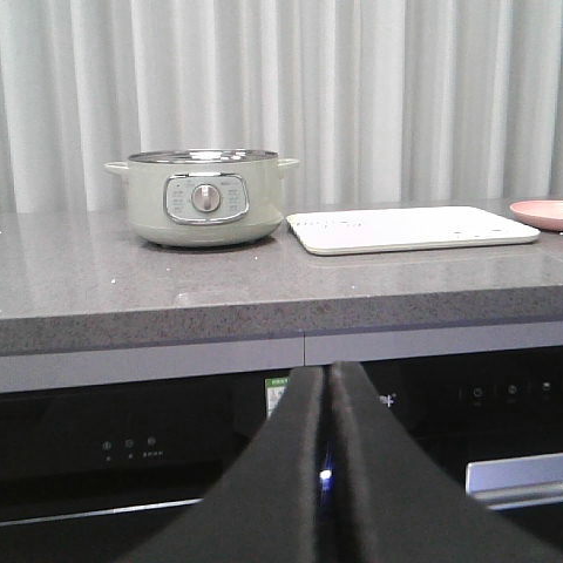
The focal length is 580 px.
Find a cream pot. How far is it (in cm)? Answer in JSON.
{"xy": [190, 198], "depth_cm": 81.9}
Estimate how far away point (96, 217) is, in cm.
112.9
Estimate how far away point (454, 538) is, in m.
0.061
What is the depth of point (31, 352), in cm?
62.5
